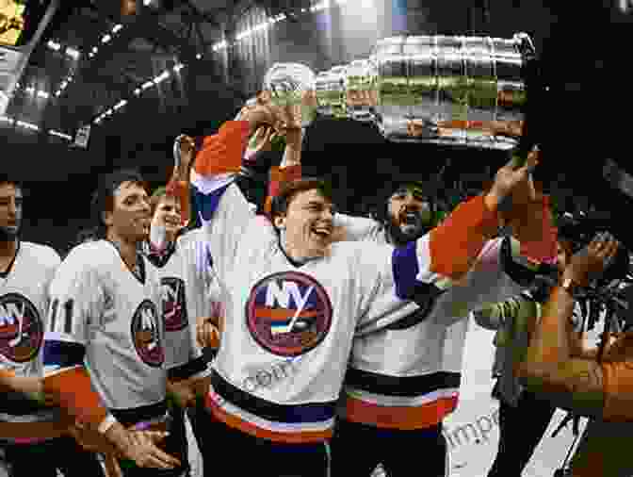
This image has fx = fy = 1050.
how wide would u say the hockey player at (112, 333) is
(Unit: m) Digits only.
Answer: 0.45
teleop here, will the ny islanders logo at (288, 313) fit between the pads at 0.13m open? (yes/no)
Answer: no
Estimate the actual length of the stanley cup trophy at (419, 90). (Unit: m) Digits only.
Answer: 0.76
depth from camera for the white hockey jersey at (308, 304)
(Unit: m) Digits only.
Answer: 3.67
